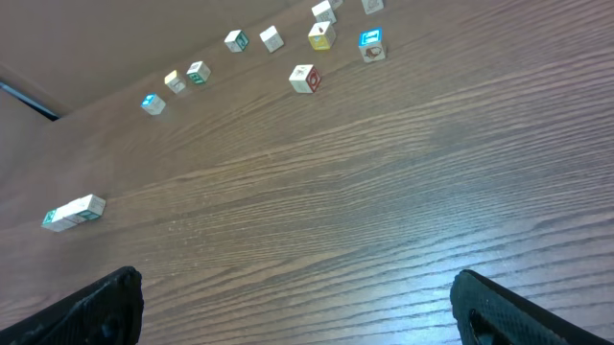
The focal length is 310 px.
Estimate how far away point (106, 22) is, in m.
0.70
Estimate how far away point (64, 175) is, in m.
0.70
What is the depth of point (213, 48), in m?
0.70
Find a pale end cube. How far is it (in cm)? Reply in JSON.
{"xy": [305, 78], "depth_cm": 43.8}
